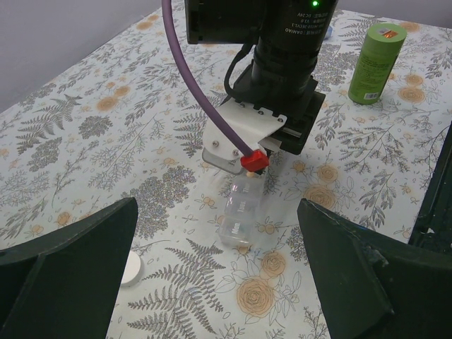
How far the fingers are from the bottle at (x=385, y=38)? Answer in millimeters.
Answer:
367
